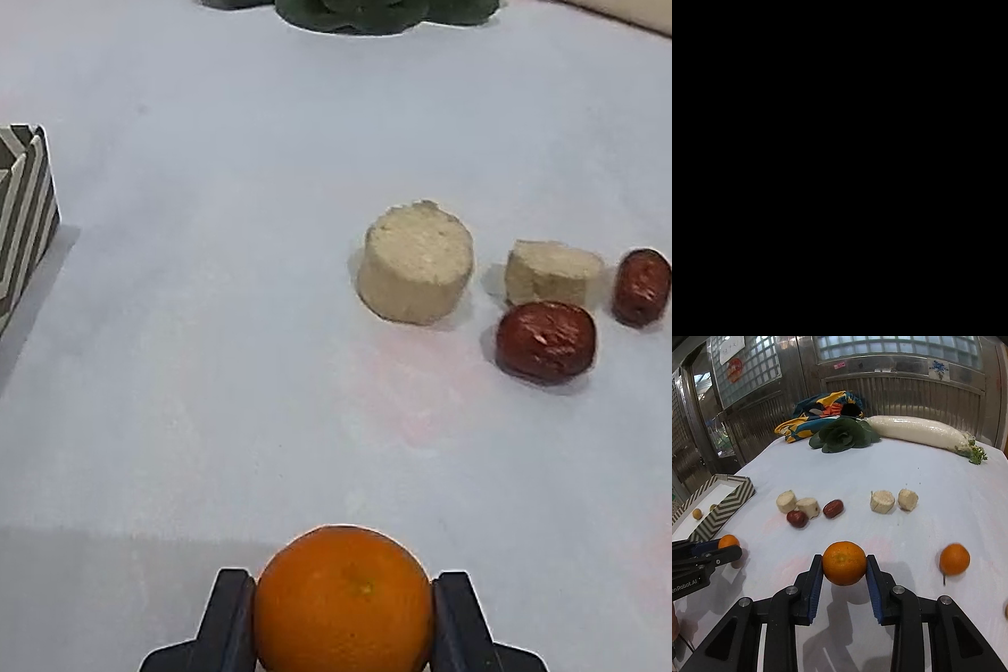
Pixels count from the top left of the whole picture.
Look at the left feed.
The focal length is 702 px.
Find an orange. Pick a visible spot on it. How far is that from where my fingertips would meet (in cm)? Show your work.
Where the fingertips would meet: at (337, 612), depth ≈ 13.1 cm
Orange: at (343, 631), depth ≈ 10.4 cm
Forward = object depth - fingertip depth = 10.4 - 13.1 = -2.7 cm
Right of the fingertips ≈ 0.1 cm
Down from the fingertips ≈ -0.4 cm
Total distance = √(forward² + right² + down²) = √((-2.7)² + 0.1² + (-0.4)²) = 2.7 cm
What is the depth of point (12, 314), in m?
0.18
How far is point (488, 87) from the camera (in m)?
0.29
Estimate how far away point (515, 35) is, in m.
0.33
